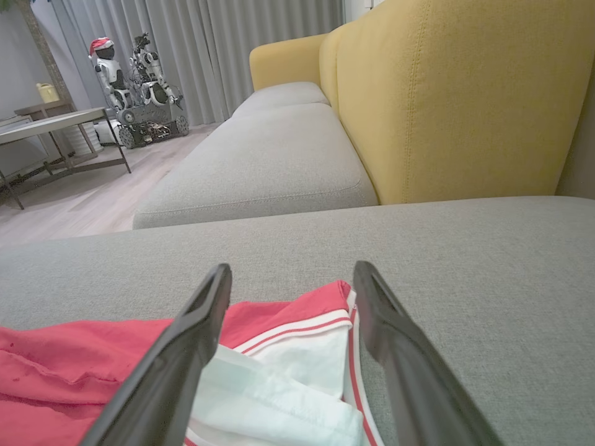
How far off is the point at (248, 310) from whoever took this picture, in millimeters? 257mm
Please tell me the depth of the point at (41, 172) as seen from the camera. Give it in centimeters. 249.8cm
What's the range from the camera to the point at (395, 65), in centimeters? 54.3cm
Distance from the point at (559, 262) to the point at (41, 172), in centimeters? 330.4cm
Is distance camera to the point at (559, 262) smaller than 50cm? yes
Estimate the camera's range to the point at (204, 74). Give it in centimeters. 353.7cm
